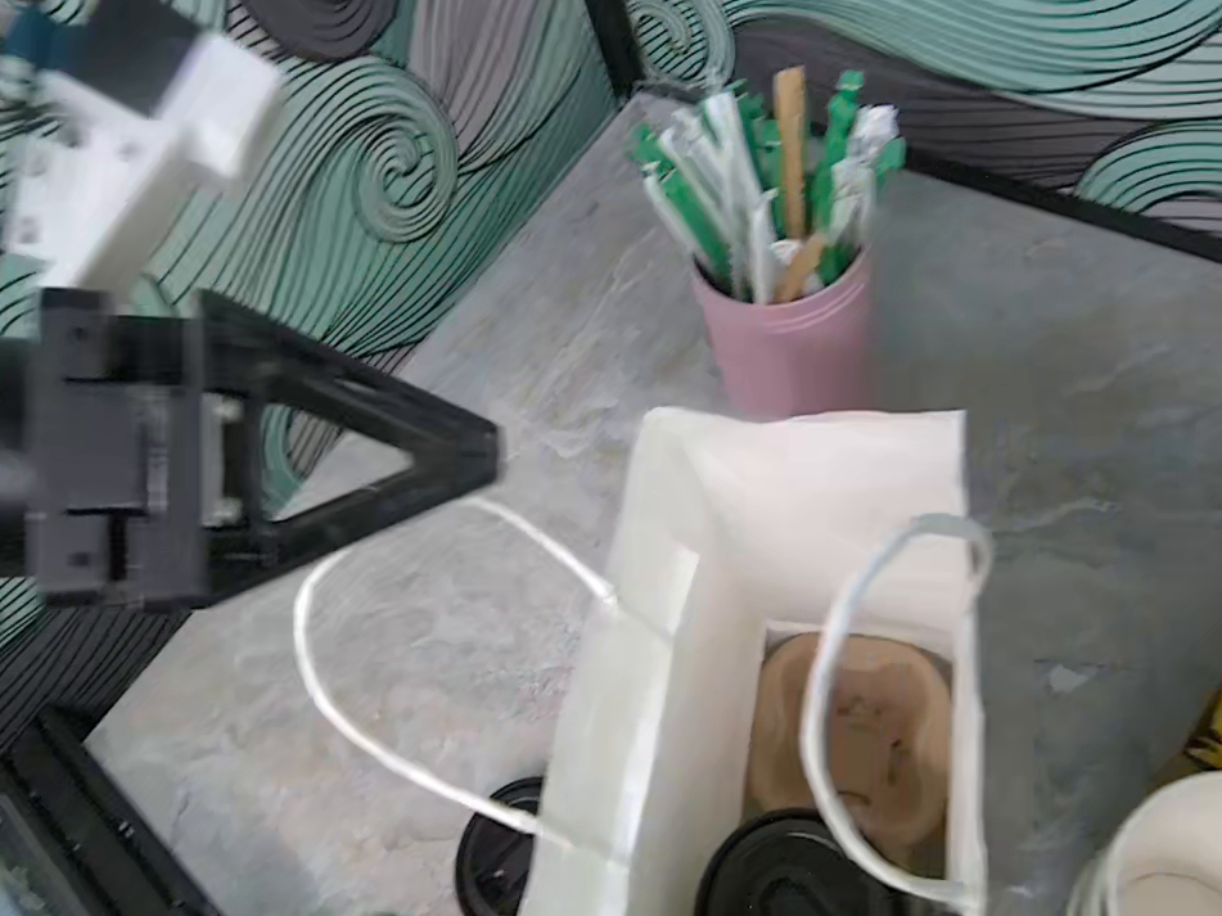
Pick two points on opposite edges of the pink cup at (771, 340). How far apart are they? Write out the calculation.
Physical size ≈ 9.8 cm
Opposite edges: (712, 348), (870, 329)
Size in pixels = √((870 − 712)² + (348 − 329)²) = 159 px
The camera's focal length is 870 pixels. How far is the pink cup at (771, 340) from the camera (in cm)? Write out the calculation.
Distance = focal length × physical size / size in pixels = 870 × 9.8 / 159 = 53.6 cm
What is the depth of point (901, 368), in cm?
62.6
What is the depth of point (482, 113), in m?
0.787
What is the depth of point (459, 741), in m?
0.561
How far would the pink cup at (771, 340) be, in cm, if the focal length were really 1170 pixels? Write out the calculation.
Distance = focal length × physical size / size in pixels = 1170 × 9.8 / 159 = 72.1 cm
